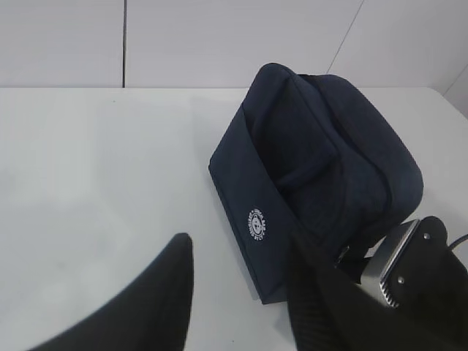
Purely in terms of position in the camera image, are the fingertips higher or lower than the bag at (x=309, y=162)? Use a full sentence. The fingertips are lower in the camera image.
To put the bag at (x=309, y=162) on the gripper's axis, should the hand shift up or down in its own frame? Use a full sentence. For pointing at the bag at (x=309, y=162), the required vertical shift in the gripper's frame is down.
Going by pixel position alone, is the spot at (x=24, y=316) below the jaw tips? Yes.
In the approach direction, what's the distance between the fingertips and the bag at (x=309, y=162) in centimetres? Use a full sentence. The approach-axis offset between the TCP and the bag at (x=309, y=162) is 21.4 cm.
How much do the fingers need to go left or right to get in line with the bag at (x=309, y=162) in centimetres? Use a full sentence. To be in line with the bag at (x=309, y=162), the fingertips should slide 6.7 cm to the right.
